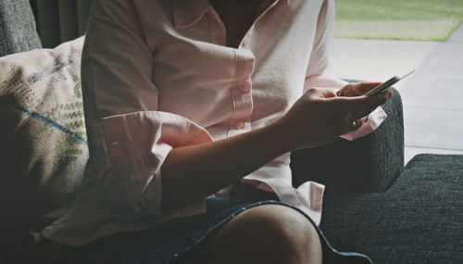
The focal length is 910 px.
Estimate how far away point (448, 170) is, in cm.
197.2
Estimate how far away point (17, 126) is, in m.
1.75
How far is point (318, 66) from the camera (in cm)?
187.0
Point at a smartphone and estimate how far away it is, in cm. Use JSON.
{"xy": [387, 84], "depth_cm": 140.8}
